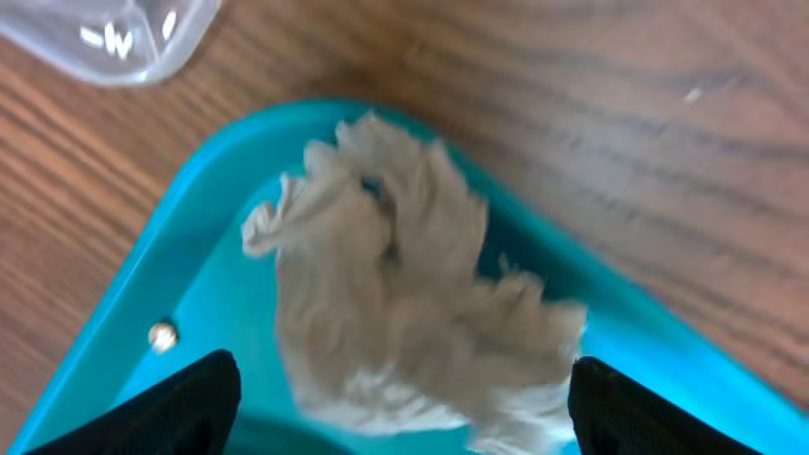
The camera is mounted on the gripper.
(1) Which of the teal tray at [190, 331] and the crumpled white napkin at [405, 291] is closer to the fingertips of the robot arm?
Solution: the crumpled white napkin
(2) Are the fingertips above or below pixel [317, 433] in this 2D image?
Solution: above
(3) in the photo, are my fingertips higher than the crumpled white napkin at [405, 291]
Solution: no
